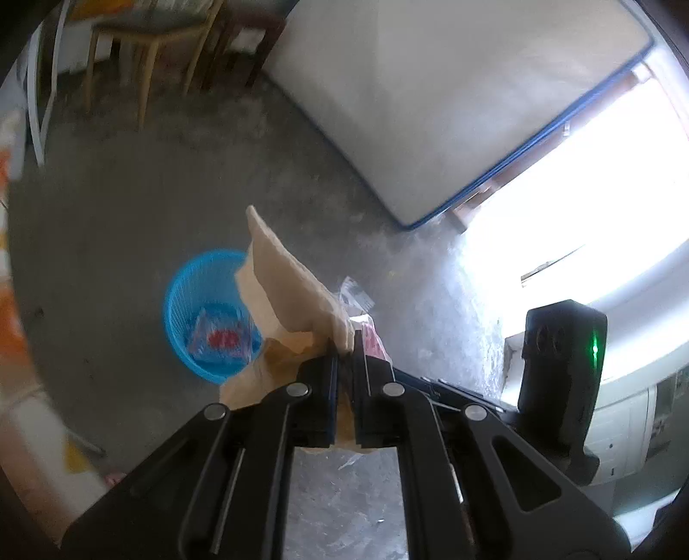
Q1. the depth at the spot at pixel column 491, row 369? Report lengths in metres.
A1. 1.230 metres

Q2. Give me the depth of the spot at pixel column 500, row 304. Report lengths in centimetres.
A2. 160.3 centimetres

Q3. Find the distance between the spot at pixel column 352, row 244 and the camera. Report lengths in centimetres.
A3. 101.1 centimetres

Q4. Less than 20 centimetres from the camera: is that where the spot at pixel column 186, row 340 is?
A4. no

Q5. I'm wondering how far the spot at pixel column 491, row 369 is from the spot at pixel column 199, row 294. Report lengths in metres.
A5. 1.403 metres

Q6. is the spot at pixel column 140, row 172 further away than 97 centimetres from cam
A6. no

